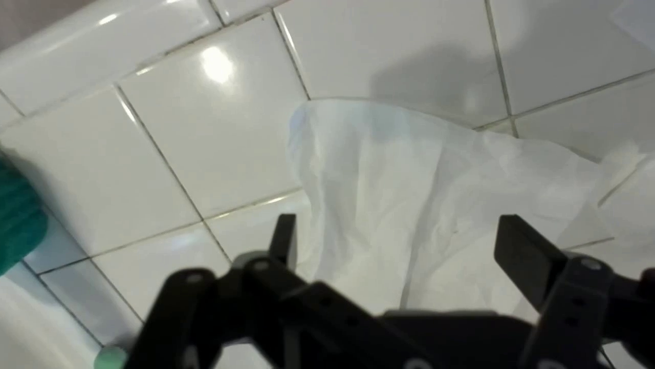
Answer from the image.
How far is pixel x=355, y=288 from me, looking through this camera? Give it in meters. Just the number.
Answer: 0.300
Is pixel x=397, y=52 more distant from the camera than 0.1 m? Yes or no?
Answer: yes
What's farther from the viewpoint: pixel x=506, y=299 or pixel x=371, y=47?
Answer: pixel x=506, y=299
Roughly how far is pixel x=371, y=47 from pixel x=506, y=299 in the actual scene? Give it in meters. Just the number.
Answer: 0.217
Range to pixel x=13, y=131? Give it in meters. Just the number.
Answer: 0.258
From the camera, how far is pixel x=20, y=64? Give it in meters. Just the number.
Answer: 0.236
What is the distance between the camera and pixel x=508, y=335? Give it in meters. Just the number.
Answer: 0.089
